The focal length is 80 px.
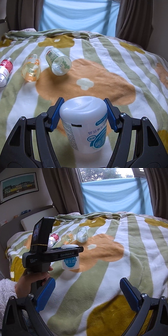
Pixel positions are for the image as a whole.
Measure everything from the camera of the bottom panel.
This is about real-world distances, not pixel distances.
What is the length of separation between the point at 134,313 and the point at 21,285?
0.242 metres

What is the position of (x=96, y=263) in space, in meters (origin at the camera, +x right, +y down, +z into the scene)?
(0.040, 0.038, 0.260)

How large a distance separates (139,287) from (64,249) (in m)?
0.191

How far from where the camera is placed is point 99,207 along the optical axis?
1.097 meters

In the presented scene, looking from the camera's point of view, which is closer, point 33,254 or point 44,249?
point 33,254

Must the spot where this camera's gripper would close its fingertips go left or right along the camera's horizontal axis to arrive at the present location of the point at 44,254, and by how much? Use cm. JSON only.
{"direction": "left", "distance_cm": 8.1}

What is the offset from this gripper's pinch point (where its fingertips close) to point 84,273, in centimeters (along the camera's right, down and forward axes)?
(-0.5, 2.3, 10.8)

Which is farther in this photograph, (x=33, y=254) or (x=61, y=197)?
(x=61, y=197)

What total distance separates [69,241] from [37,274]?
306mm

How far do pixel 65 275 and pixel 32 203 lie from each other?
138.0 cm

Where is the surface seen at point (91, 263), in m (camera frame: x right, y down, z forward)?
(0.024, 0.039, 0.266)

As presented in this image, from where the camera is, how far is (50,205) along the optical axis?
46.23 inches

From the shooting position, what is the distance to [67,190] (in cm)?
92.1

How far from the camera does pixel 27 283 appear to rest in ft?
0.429

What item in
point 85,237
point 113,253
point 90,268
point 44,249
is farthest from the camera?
point 85,237

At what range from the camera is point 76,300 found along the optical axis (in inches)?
6.52

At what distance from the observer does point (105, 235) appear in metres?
0.430

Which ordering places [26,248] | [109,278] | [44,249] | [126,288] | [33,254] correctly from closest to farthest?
[126,288] → [33,254] → [44,249] → [109,278] → [26,248]

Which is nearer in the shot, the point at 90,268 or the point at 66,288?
the point at 66,288

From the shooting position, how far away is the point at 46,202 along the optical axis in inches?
44.99

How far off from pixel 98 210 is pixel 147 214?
2.559 feet

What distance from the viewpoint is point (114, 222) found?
1.823ft

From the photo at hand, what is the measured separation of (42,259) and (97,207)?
125.0 centimetres

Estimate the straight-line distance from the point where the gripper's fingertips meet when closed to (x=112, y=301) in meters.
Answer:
0.081

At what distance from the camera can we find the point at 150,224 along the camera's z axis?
14.14 inches

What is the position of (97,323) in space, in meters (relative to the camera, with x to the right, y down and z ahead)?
(0.027, 0.146, 0.112)

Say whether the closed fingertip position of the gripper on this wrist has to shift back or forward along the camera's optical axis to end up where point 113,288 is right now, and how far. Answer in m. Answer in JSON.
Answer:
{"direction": "forward", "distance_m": 0.032}
